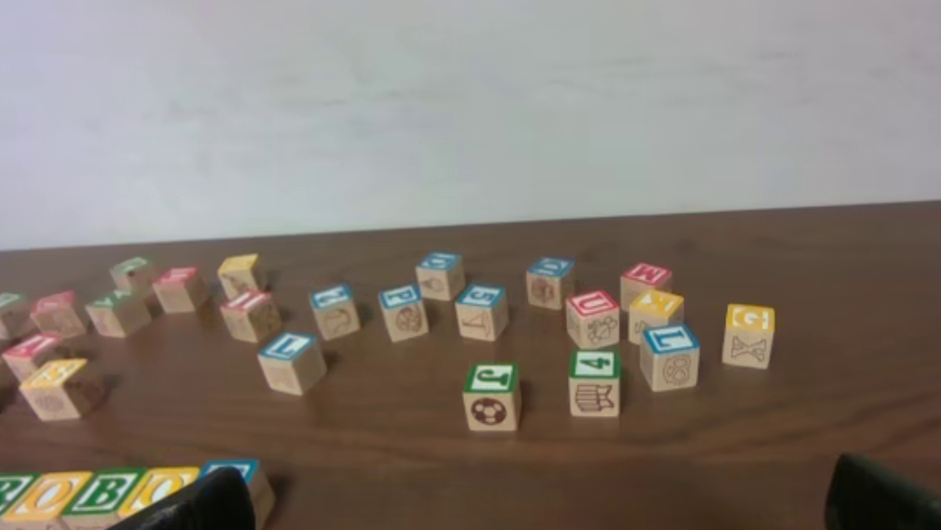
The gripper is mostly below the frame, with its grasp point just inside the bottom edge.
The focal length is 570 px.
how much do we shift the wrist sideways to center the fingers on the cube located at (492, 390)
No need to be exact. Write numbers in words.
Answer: two centimetres left
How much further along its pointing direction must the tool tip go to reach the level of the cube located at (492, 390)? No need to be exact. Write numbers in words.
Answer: twenty-one centimetres
